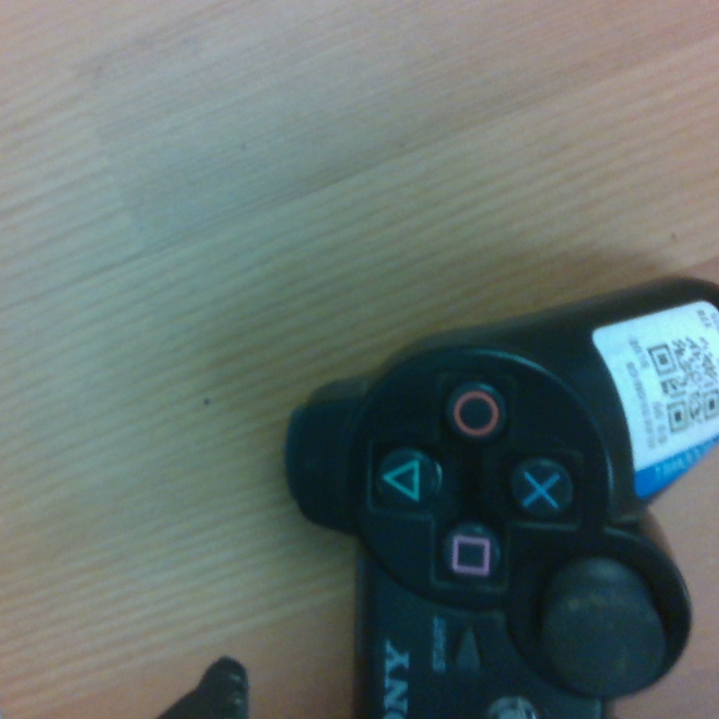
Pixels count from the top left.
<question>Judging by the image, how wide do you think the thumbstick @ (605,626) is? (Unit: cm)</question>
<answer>Approx. 1.9 cm</answer>
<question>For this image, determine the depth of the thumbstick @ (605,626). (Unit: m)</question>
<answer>Approx. 0.150 m</answer>
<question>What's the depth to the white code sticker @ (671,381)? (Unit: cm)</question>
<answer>Approx. 16.2 cm</answer>
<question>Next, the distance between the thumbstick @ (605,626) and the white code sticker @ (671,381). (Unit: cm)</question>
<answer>Approx. 4.4 cm</answer>
